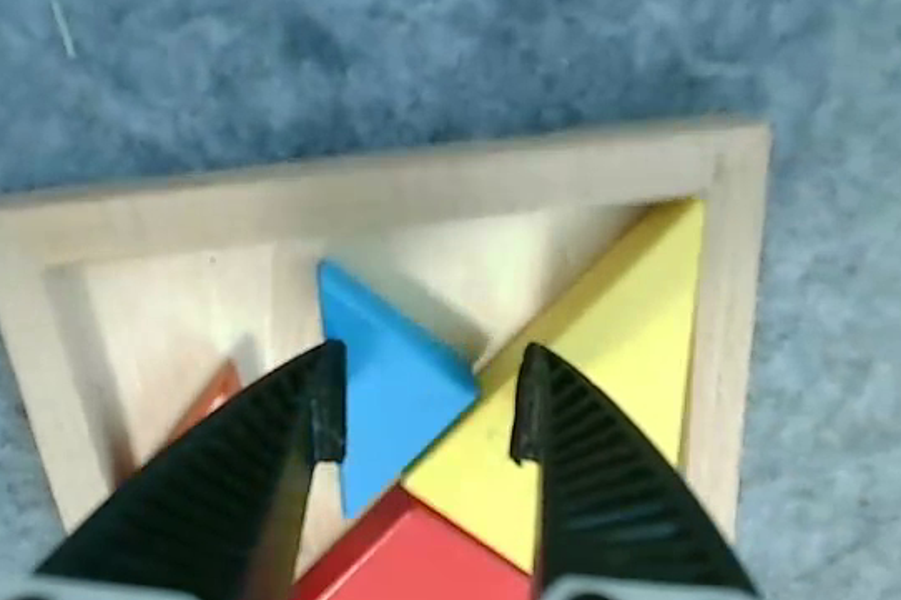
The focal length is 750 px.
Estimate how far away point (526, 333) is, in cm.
12.8
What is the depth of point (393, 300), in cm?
12.5
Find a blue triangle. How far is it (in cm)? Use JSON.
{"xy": [411, 384], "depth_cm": 11.8}
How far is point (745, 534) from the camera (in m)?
0.152
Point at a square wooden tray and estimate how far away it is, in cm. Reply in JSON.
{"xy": [127, 288], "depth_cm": 12.2}
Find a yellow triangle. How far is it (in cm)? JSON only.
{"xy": [622, 321], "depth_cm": 12.2}
